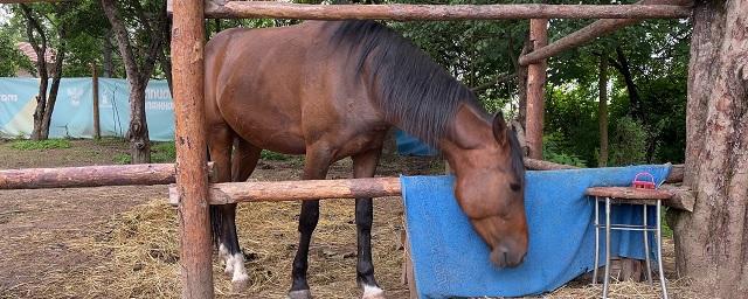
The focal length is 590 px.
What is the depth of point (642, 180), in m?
2.960
